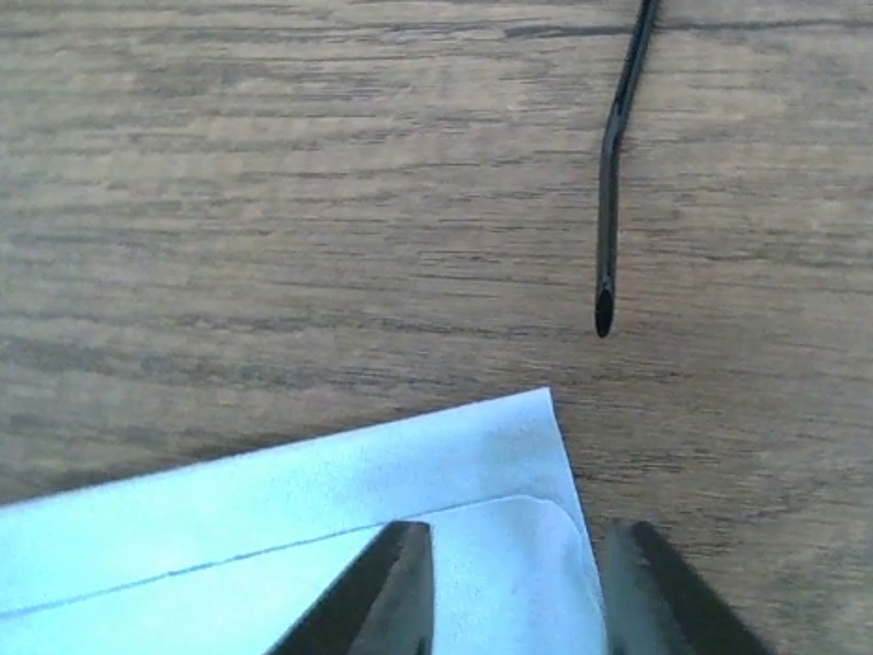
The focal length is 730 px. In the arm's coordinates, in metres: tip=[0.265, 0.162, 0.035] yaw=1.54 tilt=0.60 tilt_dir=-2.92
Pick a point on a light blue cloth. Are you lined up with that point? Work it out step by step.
Light blue cloth: at (82, 618)
Where the gripper would land if lowered vertically: (540, 536)
Error right in the picture: about -0.082 m
Error up in the picture: about -0.018 m
Picture right, in the arm's axes = (cos(yaw), sin(yaw)) = (cos(1.54), sin(1.54)) = (0.031, 1.000)
Picture up, in the arm's axes = (-sin(yaw), cos(yaw)) = (-1.000, 0.031)
Move = error right * picture right + error up * picture up = -0.082 * (0.031, 1.000) + (-0.018) * (-1.000, 0.031) = (0.015, -0.083) m
Target = tip + move = (0.265, 0.162) + (0.015, -0.083) = (0.280, 0.079) m
Length of the move = sqrt(0.015^2 + (-0.083)^2) = 0.084 m
Lined up (within 0.02 m)? 0.084 >= 0.02, so no
